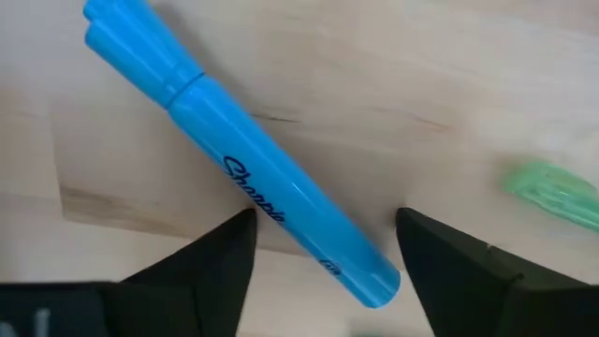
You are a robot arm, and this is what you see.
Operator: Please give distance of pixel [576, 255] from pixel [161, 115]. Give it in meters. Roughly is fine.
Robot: 0.17 m.
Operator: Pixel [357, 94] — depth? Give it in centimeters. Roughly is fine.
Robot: 9 cm.
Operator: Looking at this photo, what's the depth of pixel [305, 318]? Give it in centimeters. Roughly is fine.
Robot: 13 cm.
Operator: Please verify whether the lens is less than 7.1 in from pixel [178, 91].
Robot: Yes.
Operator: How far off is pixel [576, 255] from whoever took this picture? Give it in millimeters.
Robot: 123 mm.
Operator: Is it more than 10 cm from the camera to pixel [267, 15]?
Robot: No.
